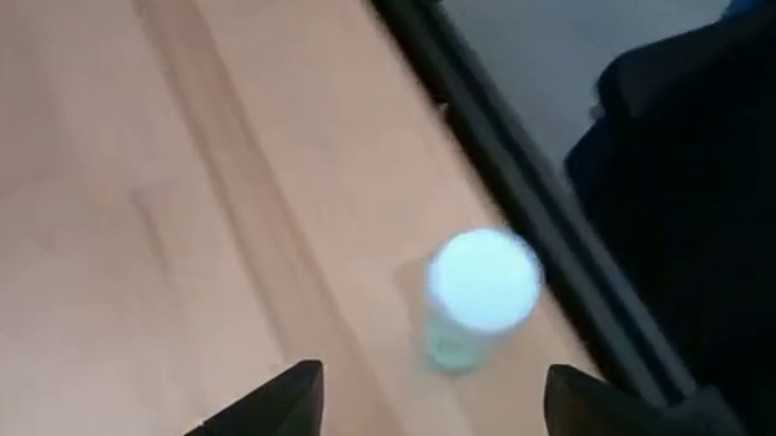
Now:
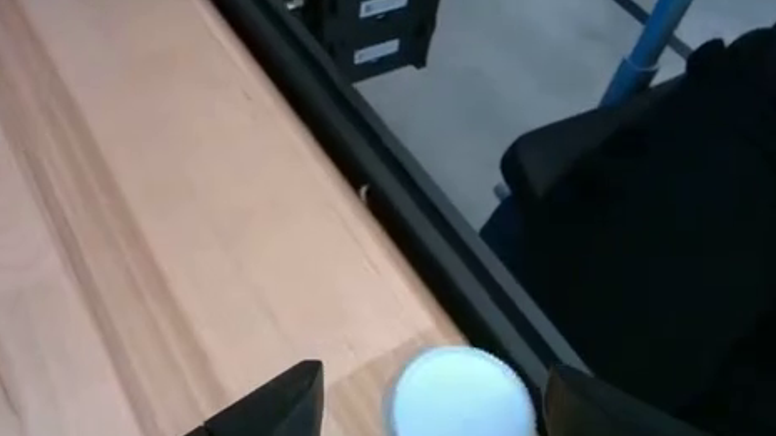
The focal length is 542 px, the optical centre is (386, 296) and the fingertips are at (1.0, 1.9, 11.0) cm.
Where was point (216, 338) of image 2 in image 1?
[311, 222]
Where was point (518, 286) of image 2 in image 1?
[583, 219]
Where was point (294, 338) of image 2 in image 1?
[373, 226]
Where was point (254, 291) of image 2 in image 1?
[343, 186]
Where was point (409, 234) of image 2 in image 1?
[480, 150]
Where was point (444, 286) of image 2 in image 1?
[507, 198]
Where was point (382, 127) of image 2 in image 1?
[464, 49]
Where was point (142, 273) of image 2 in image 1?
[257, 167]
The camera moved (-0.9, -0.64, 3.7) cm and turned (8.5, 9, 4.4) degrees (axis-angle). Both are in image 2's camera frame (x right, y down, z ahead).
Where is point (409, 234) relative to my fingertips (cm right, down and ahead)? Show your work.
In image 1: (480, 150)
Lens distortion: small
With the camera's turn undone = (480, 150) rotated by (-8.5, -9, -4.4) degrees = (385, 232)
Disparity in x = 385 - 409 = -24 px
Pixels from centre = 385 - 386 = -1 px
Depth = (focal length · move right - pixels from centre · move ahead) / disparity = (542 · (-0.9) - (-1) · 3.7) / (-24) = (-487.8 - (-3.7)) / (-24) = -484.1 / (-24) = 20.2 cm
Right of the camera = (x - centre x) · depth / focal length = (409 - 386) · 20.2 / 542 = 0.9 cm
Down from the camera = (y - centre y) · depth / focal length = (234 - 296) · 20.2 / 542 = -2.3 cm
Offset = (right, down, depth) - fingertips = (0.9, -2.3, 20.2) - (1.0, 1.9, 11.0) = (-0.1, -4.2, 9.2) cm
Is that point where the fingertips would close? no
